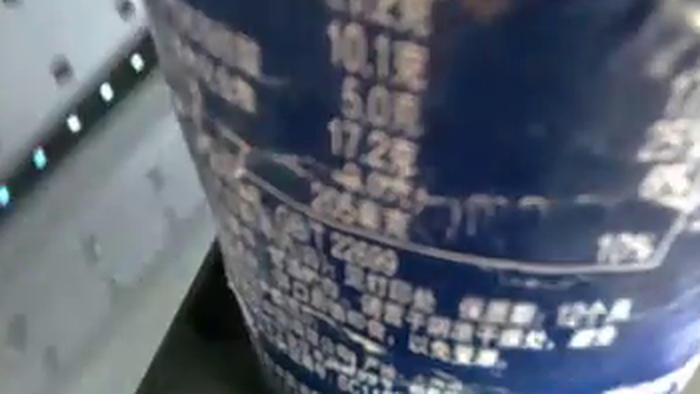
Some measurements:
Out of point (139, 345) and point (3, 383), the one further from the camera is point (139, 345).
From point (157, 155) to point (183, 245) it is 3.6 cm.
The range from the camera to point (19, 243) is 17.3 cm.
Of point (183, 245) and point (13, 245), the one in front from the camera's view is point (13, 245).
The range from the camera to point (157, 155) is 20.2 cm.
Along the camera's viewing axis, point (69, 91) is 16.9 cm out.
